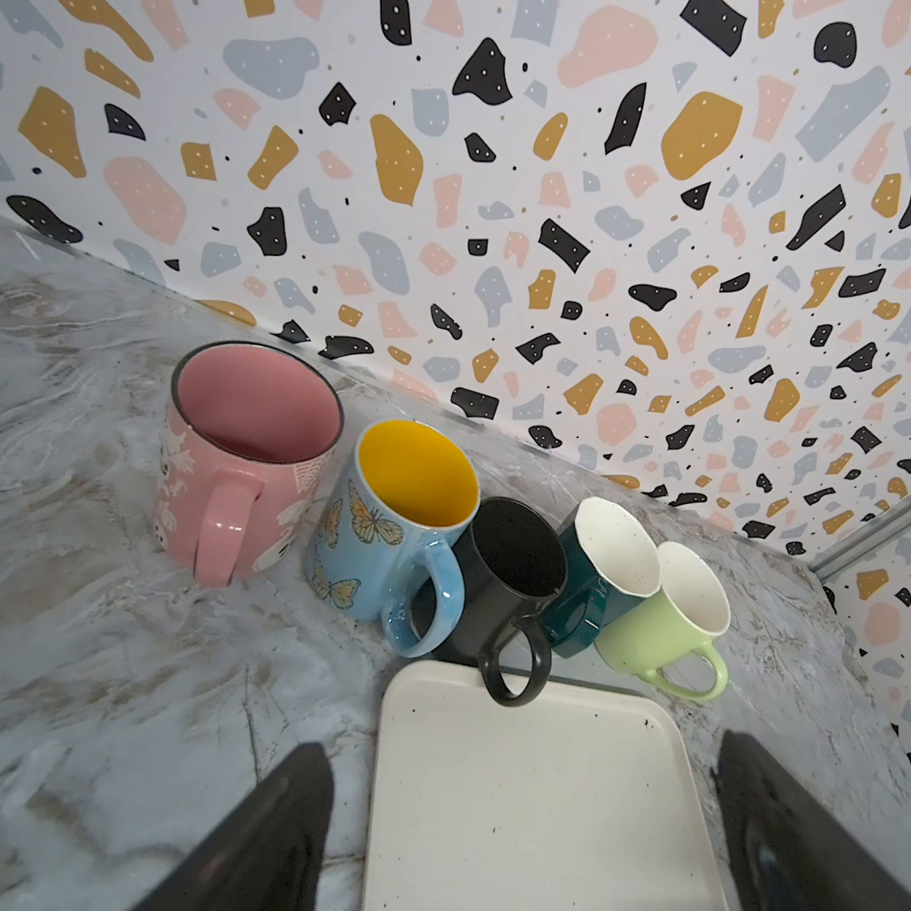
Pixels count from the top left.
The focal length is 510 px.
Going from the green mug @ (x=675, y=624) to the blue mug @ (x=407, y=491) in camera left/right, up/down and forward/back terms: 20.4 cm left, 9.9 cm up and 3.9 cm back.
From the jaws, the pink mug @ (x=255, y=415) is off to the left as seen in the photo.
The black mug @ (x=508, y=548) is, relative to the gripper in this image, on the left.
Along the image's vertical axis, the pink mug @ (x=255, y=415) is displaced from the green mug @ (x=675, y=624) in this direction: up.
